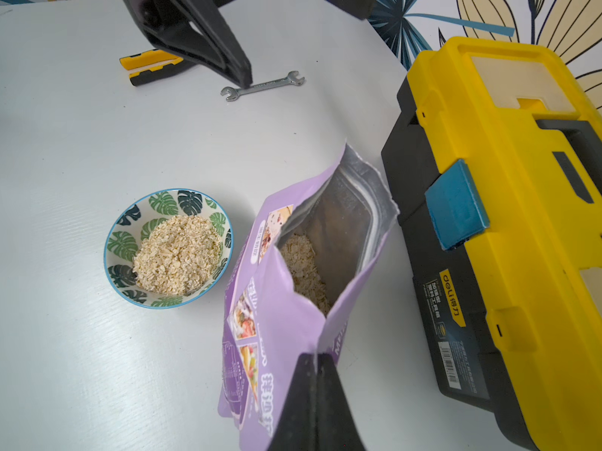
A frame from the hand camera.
[request] Depth to the open pouch at [271, 344], please.
[reply] Roughly 115 millimetres.
[request] Give the depth of the bowl at [126, 218] relative to the camera.
[reply] Roughly 278 millimetres.
[request] Tell me which of pixel [88, 72] and pixel [119, 171] sits nearer to the lens.
[reply] Pixel [119, 171].
[request] What distance is there between the bowl at [126, 218] and pixel [119, 171]?
[reply] Roughly 116 millimetres.
[request] How far does the camera sit from pixel [513, 94]?
[reply] Roughly 238 millimetres.
